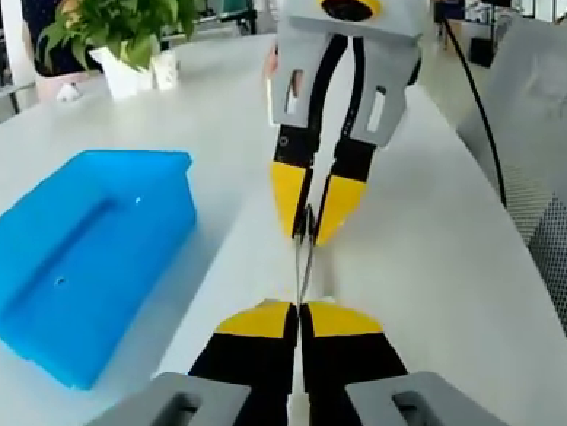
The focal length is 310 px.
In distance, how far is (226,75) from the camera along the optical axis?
652mm

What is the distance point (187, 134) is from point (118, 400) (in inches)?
12.62

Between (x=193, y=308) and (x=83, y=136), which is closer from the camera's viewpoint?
(x=193, y=308)

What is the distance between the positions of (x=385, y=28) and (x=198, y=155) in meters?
0.244

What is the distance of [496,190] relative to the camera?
0.750 feet

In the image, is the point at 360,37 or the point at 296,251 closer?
the point at 360,37

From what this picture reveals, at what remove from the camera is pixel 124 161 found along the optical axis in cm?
21.8

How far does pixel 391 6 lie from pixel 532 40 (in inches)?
9.54

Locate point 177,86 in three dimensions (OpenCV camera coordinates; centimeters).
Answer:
(-24.1, -27.3, 61.3)

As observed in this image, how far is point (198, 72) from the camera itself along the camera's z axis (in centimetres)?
72.8

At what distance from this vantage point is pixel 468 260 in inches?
6.63

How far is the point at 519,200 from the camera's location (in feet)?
0.681

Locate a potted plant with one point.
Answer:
(123, 9)

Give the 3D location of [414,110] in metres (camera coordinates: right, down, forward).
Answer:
(0.182, -0.138, 0.380)

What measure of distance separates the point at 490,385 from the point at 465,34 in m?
5.575

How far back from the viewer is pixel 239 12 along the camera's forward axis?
60.02 inches

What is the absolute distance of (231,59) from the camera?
0.864 m

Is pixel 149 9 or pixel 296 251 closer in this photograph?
pixel 296 251
